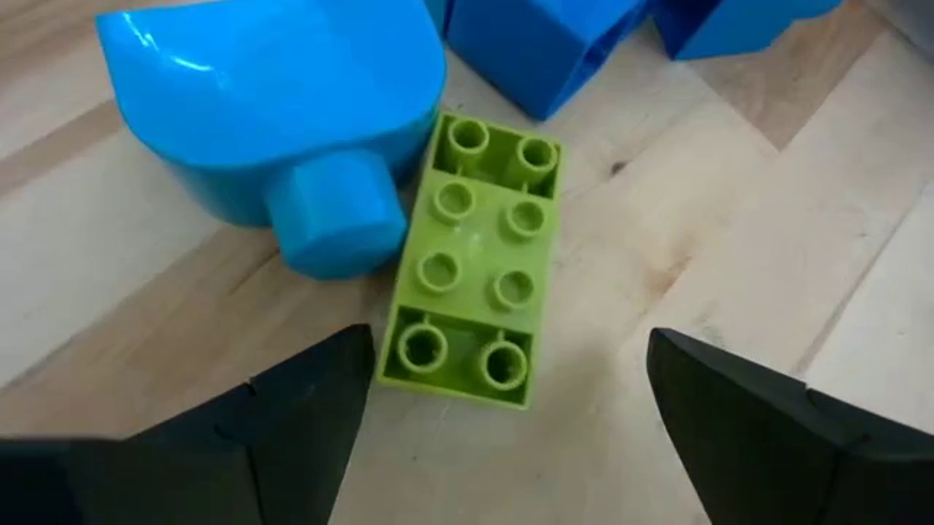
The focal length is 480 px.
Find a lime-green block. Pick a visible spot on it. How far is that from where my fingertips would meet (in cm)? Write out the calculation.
Where the fingertips would meet: at (513, 346), depth ≈ 10.9 cm
Lime-green block: at (475, 263), depth ≈ 10.1 cm
Ahead = object depth - fingertip depth = 10.1 - 10.9 = -0.8 cm
Right of the fingertips ≈ -0.9 cm
Down from the fingertips ≈ -1.9 cm
Straight-line distance = √(ahead² + right² + down²) = √((-0.8)² + (-0.9)² + (-1.9)²) = 2.2 cm
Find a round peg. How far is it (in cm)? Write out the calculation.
Location: (278, 124)
Opposite edges: (140, 140), (426, 140)
Size in pixels = 426 - 140 = 286 px
True size ≈ 5.4 cm
Depth = focal length · true size / size in pixels = 480 · 5.4 / 286 = 9.1 cm
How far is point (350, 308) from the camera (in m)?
0.114
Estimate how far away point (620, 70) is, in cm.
14.9
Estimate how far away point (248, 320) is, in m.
0.109
